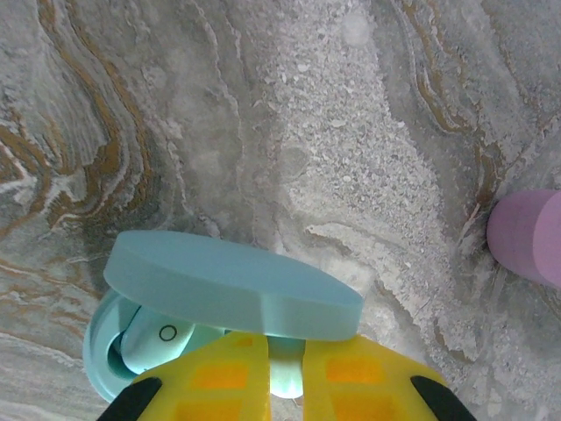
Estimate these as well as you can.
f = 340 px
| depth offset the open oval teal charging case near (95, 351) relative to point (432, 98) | -59 mm |
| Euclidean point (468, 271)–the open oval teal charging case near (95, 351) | 156 mm |
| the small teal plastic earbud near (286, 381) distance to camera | 78 mm |
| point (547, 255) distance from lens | 143 mm |
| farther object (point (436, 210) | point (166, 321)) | Point (436, 210) |
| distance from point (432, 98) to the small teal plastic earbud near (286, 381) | 123 mm |
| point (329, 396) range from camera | 58 mm |
